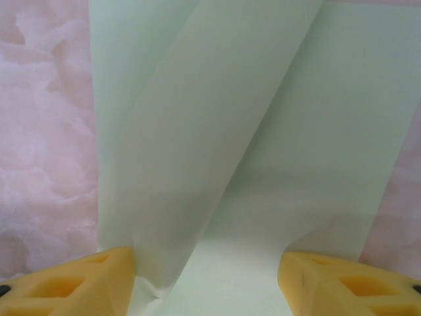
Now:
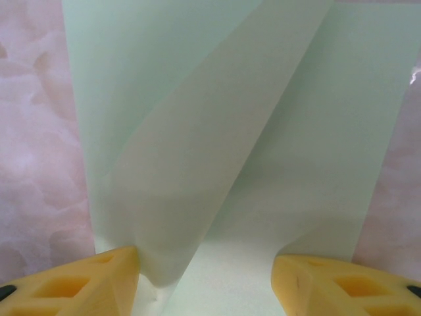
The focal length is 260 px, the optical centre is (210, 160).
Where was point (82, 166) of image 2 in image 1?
[94, 156]
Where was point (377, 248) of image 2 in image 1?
[385, 247]
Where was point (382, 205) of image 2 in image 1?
[393, 205]
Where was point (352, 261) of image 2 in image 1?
[359, 260]
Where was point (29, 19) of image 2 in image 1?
[50, 6]
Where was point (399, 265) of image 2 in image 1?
[406, 265]
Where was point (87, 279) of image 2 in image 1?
on the gripper
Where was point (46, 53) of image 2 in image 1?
[65, 41]
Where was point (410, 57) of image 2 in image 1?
out of view
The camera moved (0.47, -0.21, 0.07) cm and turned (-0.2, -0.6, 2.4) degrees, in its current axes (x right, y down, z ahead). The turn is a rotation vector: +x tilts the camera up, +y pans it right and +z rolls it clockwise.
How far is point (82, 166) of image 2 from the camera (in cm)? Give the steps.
Match in image 1: (94, 156)
Lens distortion: small
With the camera's turn undone = (94, 156) rotated by (0.2, 0.6, -2.4) degrees = (97, 160)
Shift in x = 97 − 82 = 15 px
Pixels from centre = 97 − 210 = -113 px
Depth = (focal length × move right − pixels from centre × move ahead) / shift = (260 × 0.47 − (-113) × 0.07) / 15 = (122.2 − (-7.91)) / 15 = 130.11 / 15 = 8.7 cm
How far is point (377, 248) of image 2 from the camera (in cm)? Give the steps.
Match in image 1: (385, 247)
Lens distortion: small
With the camera's turn undone = (385, 247) rotated by (0.2, 0.6, -2.4) degrees = (392, 239)
Shift in x = 392 − 377 = 15 px
Pixels from centre = 392 − 210 = 182 px
Depth = (focal length × move right − pixels from centre × move ahead) / shift = (260 × 0.47 − 182 × 0.07) / 15 = (122.2 − 12.74) / 15 = 109.46 / 15 = 7.3 cm
